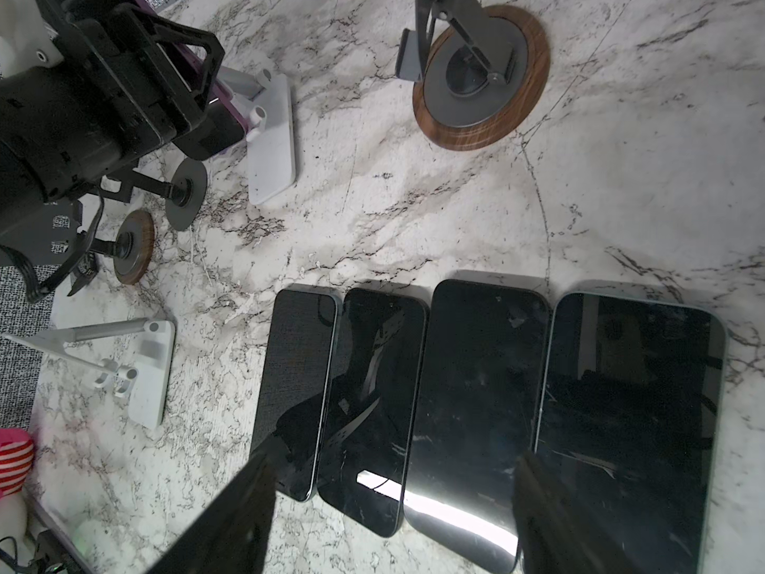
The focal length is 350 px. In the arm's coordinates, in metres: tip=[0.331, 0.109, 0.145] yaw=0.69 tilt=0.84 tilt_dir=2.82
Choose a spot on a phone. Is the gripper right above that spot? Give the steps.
Phone: at (382, 321)
Where the gripper would land: (499, 410)
Gap right in the image ≈ -0.077 m
Gap up in the image ≈ 0.051 m
Image right, in the arm's axes = (cos(yaw), sin(yaw)) = (cos(0.69), sin(0.69)) = (0.771, 0.637)
Image up, in the arm's axes = (-sin(yaw), cos(yaw)) = (-0.637, 0.771)
Move = gap right × image right + gap up × image up = -0.077 × (0.771, 0.637) + 0.051 × (-0.637, 0.771) = (-0.092, -0.010) m
Target = tip + move = (0.331, 0.109) + (-0.092, -0.010) = (0.239, 0.099) m
Length of the move = √((-0.092)² + (-0.010)²) = 0.093 m
Lined up (within 0.02 m)? 0.093 ≥ 0.02, so no
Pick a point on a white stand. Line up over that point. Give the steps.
White stand: at (157, 339)
Where the gripper would land: (499, 410)
Gap right in the image ≈ -0.373 m
Gap up in the image ≈ 0.047 m
Image right, in the arm's axes = (cos(yaw), sin(yaw)) = (cos(0.69), sin(0.69)) = (0.771, 0.637)
Image up, in the arm's axes = (-sin(yaw), cos(yaw)) = (-0.637, 0.771)
Move = gap right × image right + gap up × image up = -0.373 × (0.771, 0.637) + 0.047 × (-0.637, 0.771) = (-0.318, -0.201) m
Target = tip + move = (0.331, 0.109) + (-0.318, -0.201) = (0.013, -0.092) m
Length of the move = √((-0.318)² + (-0.201)²) = 0.376 m
Lined up to begin with (within 0.02 m)? 0.376 ≥ 0.02, so no
